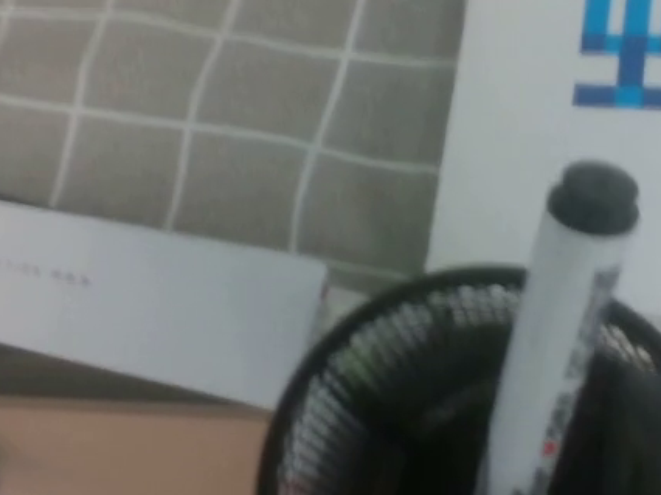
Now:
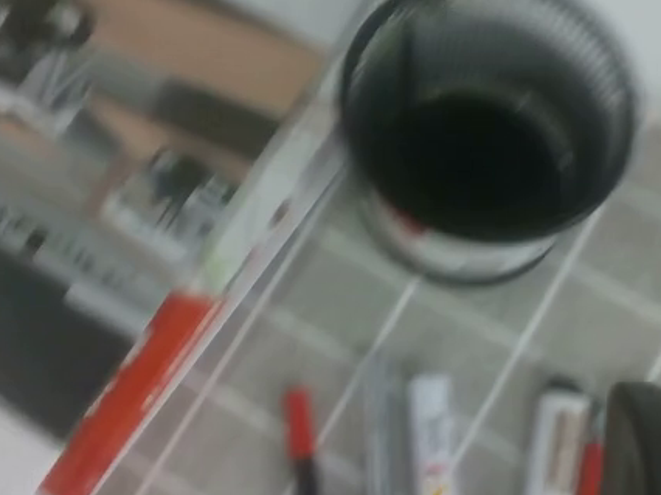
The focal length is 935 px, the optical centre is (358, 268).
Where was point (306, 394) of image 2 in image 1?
out of view
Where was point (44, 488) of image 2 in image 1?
out of view
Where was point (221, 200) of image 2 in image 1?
out of view
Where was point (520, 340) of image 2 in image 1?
out of view
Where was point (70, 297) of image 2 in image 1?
out of view
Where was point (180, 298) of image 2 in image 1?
out of view
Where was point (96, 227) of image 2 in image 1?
out of view
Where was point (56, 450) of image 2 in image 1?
out of view
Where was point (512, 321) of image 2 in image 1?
out of view
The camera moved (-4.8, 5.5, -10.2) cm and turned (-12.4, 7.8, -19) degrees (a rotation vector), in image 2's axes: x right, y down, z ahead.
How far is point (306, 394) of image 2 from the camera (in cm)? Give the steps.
In image 1: out of view, so can't triangulate
Estimated depth ≈ 36.3 cm
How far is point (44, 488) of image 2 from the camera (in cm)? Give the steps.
In image 1: out of view, so can't triangulate
Estimated depth ≈ 34.3 cm
